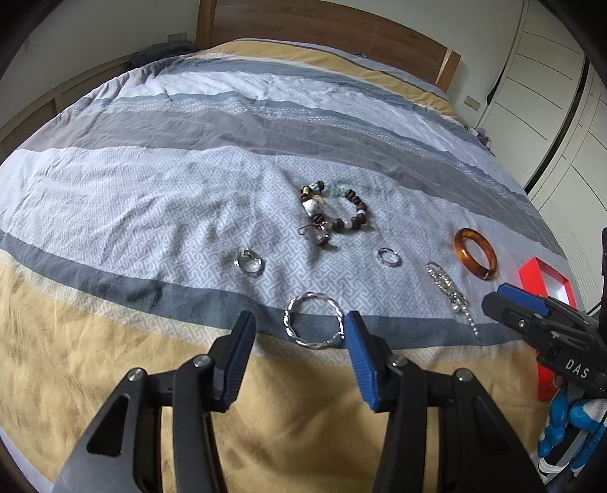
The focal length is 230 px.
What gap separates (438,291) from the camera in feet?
0.596

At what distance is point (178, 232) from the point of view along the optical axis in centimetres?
16.2

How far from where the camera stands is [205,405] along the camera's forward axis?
58mm

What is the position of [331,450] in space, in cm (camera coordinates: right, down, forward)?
(1.7, 11.0, 9.7)

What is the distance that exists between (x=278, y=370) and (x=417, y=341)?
0.103 metres

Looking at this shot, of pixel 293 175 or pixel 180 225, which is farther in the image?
pixel 293 175

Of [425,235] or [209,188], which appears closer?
[209,188]

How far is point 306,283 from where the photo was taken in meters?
0.161

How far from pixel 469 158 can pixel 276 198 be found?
631mm

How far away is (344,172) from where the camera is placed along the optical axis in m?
0.252

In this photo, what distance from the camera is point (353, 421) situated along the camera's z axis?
0.361ft

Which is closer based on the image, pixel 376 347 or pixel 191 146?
pixel 376 347

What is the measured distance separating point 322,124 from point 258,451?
41.8 centimetres

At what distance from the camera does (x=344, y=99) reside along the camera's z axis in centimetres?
52.3

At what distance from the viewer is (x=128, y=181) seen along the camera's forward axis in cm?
18.7

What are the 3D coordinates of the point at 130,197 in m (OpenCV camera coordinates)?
(-0.163, -0.056, 0.174)

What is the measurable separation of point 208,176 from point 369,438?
9.90 inches

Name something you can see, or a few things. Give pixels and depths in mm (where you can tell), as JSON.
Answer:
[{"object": "brown bead bracelet", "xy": [337, 212]}, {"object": "twisted silver bangle", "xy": [314, 321]}, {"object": "amber bangle", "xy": [475, 253]}, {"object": "striped bedspread", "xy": [151, 189], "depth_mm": 186}]
